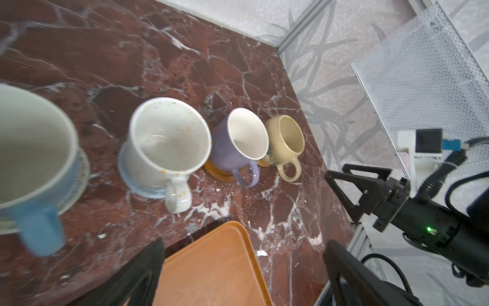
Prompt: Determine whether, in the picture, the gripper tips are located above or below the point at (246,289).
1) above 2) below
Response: 1)

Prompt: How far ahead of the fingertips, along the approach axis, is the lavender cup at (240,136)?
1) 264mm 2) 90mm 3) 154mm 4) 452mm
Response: 1)

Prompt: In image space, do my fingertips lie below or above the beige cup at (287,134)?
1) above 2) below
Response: 2)

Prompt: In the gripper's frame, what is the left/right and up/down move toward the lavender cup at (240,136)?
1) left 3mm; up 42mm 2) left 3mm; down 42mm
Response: 2)

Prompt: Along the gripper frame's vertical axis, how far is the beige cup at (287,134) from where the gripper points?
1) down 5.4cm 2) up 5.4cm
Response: 1)

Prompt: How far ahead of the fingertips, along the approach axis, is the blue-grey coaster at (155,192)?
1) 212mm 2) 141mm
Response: 2)

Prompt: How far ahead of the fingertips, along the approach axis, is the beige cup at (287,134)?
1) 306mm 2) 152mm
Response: 1)

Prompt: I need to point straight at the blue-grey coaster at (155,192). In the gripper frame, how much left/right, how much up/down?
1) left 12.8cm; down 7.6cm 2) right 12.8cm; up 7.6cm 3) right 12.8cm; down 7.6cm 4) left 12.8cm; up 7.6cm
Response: 1)

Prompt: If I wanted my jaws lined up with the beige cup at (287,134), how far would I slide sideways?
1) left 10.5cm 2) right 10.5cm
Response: 2)

